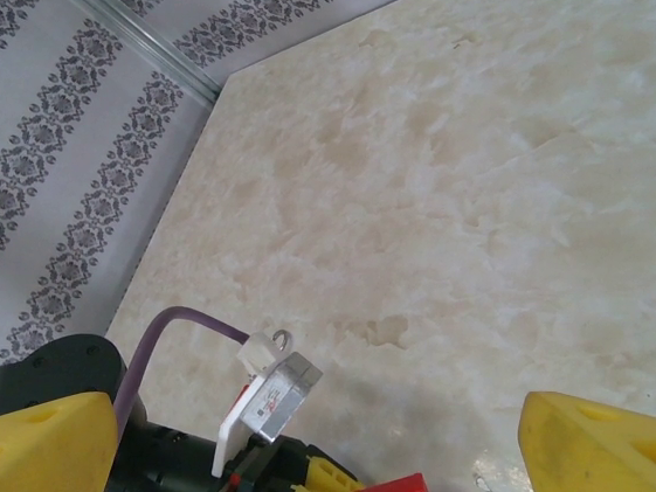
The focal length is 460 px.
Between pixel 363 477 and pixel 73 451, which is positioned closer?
pixel 73 451

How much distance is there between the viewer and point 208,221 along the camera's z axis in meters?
0.651

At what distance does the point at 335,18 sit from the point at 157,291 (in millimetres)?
469

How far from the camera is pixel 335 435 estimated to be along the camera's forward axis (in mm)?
359

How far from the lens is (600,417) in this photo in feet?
0.264

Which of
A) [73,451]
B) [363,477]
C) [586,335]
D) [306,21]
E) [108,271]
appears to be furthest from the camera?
[108,271]

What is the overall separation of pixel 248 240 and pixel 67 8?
534 mm

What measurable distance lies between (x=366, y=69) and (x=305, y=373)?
0.420 meters

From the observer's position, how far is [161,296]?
64.2 cm

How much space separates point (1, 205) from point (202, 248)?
13.04 inches

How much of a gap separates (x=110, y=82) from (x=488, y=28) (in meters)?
0.636

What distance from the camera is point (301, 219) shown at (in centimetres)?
51.3

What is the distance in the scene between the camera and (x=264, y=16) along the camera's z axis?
2.288ft

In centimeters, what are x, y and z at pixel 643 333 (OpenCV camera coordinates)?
(17.6, 4.9, 25.9)

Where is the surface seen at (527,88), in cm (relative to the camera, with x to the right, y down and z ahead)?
(16.8, -13.3, 38.9)

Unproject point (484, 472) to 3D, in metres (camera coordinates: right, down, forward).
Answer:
(0.094, 0.137, 0.279)

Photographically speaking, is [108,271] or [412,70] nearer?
[412,70]

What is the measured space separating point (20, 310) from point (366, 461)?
0.622m

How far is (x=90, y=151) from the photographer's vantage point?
764 millimetres

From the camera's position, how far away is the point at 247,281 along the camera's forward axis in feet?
1.722

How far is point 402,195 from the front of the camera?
0.427m

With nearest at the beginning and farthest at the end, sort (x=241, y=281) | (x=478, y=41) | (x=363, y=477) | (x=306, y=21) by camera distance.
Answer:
(x=363, y=477) < (x=478, y=41) < (x=241, y=281) < (x=306, y=21)

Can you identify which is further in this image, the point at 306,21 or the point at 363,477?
the point at 306,21
